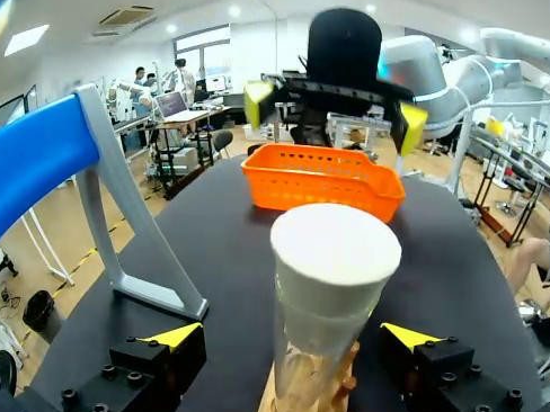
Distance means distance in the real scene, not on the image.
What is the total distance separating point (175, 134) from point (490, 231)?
3544mm

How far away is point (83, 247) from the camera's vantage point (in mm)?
1598

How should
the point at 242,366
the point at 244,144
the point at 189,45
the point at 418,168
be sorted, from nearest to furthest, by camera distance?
the point at 242,366 < the point at 418,168 < the point at 244,144 < the point at 189,45

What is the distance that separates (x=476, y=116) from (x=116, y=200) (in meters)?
6.108

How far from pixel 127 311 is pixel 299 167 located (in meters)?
0.441

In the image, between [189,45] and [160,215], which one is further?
[189,45]

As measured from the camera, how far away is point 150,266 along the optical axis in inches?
13.12

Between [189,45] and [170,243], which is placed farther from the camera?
[189,45]

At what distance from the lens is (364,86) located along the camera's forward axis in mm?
184

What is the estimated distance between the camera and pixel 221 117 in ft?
15.375

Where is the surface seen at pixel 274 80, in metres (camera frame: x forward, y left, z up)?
(0.204, 0.002, 0.120)

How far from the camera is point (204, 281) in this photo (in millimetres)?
307

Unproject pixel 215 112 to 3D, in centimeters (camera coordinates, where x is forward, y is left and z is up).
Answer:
(201.9, 53.9, 86.6)

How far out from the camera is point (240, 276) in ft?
1.032

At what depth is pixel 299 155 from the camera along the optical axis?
0.526m

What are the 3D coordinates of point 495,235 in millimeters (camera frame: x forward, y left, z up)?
(1529, -2063, -187)

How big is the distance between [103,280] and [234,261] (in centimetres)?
22.9

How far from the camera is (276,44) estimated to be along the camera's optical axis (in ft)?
14.087

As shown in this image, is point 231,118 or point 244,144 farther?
point 231,118

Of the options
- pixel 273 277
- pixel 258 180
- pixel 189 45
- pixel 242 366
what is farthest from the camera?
pixel 189 45

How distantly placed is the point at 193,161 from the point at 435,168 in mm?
3243

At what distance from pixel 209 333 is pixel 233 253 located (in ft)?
0.454

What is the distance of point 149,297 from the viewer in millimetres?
266
